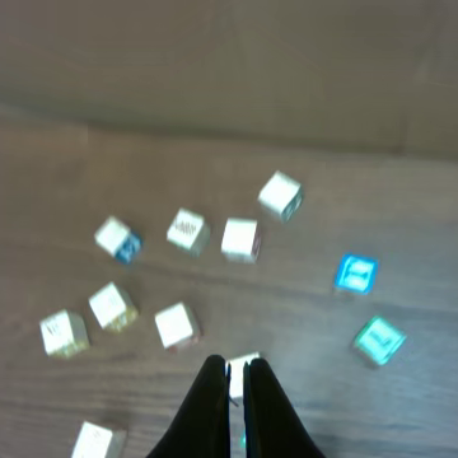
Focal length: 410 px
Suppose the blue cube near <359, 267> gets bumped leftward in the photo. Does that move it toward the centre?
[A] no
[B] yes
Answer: B
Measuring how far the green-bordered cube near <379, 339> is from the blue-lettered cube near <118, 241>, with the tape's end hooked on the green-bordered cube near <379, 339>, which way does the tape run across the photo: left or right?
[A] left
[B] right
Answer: A
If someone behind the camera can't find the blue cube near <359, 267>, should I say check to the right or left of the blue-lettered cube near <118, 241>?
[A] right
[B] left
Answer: A
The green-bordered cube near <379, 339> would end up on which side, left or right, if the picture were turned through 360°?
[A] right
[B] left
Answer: A
